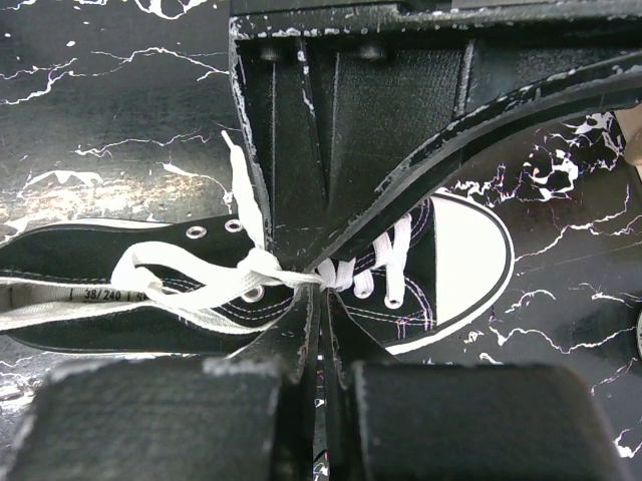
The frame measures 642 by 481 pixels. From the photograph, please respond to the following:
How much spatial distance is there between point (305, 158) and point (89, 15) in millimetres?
196

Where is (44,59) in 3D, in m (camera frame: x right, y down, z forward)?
(-0.151, -0.100, 0.210)

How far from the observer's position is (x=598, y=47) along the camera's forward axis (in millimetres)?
71

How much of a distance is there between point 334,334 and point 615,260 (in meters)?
0.273

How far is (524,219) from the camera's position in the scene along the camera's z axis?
0.866 feet

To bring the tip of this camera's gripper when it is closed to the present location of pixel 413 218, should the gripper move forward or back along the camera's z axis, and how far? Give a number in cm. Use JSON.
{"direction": "forward", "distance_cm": 4.7}

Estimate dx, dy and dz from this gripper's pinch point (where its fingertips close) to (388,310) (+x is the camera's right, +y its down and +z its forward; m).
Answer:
(0.034, 0.014, 0.049)

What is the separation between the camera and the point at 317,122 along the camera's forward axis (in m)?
0.106

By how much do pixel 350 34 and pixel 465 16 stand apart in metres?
0.024

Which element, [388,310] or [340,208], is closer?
[340,208]

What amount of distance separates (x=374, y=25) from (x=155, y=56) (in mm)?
190

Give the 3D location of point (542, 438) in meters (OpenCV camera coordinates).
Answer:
(0.017, 0.015, 0.030)

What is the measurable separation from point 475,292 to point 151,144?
19.4 centimetres

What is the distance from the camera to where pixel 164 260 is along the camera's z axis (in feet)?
0.503

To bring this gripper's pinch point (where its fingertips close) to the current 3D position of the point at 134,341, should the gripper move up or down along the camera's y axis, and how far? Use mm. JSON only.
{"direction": "down", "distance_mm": 21}

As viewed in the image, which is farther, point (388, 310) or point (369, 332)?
point (388, 310)

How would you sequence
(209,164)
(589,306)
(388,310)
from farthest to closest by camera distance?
(589,306)
(209,164)
(388,310)

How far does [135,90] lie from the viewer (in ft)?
0.717

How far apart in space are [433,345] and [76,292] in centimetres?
18.8

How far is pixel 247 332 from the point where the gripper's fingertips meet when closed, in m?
0.031

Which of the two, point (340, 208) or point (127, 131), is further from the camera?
point (127, 131)

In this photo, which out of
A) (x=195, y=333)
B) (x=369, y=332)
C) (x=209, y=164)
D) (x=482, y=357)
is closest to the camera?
(x=369, y=332)

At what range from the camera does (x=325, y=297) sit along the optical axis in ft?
0.425

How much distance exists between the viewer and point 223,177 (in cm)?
22.3

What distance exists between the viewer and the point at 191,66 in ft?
0.747

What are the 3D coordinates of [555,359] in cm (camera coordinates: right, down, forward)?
(15.1, 7.5, 25.5)

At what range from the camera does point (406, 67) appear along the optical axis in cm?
9.0
